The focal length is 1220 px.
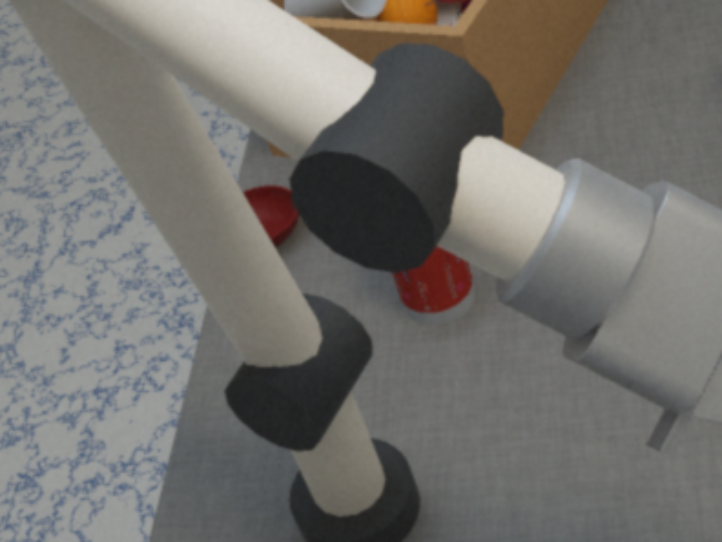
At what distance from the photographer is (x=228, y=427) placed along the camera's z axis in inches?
40.18

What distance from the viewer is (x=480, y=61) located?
42.65 inches

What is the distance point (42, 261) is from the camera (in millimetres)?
2553

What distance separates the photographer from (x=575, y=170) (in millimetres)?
544

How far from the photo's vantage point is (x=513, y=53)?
1141mm

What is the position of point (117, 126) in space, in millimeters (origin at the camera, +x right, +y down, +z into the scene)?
(-134, -79, 666)

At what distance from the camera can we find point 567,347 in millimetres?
576

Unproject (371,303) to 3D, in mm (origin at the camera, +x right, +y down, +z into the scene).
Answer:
(9, 29, 1085)

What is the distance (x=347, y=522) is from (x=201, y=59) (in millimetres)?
430

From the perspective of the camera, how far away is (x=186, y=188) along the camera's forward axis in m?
0.69

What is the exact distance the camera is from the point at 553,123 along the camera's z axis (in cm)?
120.3

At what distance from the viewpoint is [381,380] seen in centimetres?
101.5

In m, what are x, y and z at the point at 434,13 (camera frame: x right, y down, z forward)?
(0.071, -0.249, 1.179)
